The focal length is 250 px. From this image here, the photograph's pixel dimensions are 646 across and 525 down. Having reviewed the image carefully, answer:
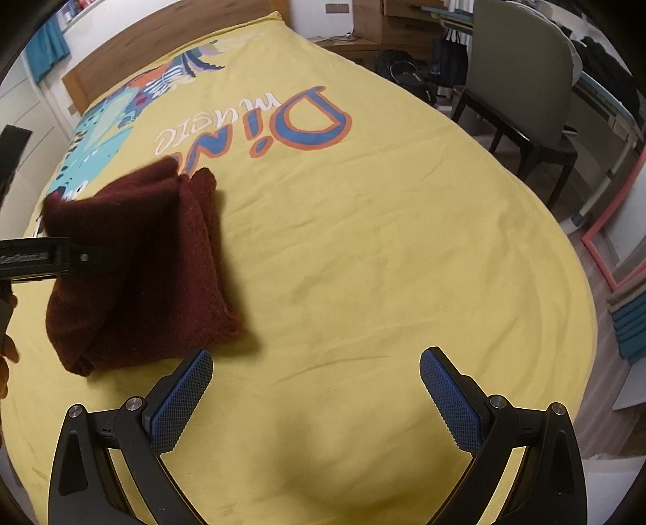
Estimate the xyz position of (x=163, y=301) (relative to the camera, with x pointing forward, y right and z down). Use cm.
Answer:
(20.2, -14.7, 2.4)

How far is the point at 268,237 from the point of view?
249mm

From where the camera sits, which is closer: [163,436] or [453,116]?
[163,436]

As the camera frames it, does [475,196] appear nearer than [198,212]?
No

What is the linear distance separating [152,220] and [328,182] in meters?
0.197

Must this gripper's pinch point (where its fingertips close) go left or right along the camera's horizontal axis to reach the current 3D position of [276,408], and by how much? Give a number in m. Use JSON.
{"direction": "left", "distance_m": 0.036}

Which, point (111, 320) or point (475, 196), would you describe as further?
point (475, 196)

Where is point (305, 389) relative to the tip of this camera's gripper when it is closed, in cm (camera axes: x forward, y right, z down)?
(5.7, -1.2, 5.4)

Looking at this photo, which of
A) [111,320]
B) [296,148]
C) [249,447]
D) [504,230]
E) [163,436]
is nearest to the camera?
[163,436]

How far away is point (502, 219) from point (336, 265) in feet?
0.711

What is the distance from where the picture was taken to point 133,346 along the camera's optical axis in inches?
7.52

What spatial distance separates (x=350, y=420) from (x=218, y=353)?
12.6 centimetres

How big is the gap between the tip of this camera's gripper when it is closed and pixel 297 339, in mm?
79

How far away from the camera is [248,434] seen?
6.81 inches

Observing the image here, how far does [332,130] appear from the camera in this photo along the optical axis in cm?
32.9

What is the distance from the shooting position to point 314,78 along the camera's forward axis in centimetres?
47.3

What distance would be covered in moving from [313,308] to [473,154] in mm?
339

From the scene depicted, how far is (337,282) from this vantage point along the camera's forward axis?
0.222 meters

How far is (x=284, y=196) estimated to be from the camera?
271 millimetres

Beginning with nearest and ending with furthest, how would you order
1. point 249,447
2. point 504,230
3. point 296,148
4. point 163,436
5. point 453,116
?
point 163,436 < point 249,447 < point 504,230 < point 296,148 < point 453,116

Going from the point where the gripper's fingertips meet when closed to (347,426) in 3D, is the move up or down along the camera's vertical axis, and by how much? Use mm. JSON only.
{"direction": "down", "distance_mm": 80}

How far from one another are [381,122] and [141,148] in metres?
0.510

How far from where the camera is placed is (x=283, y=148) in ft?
1.021

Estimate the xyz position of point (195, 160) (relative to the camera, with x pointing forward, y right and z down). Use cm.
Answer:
(32.7, -19.4, -18.3)

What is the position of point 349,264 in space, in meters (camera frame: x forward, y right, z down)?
(0.228, 0.028, -0.011)

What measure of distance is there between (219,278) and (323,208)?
0.130 metres

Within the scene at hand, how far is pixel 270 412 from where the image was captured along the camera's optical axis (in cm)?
18.0
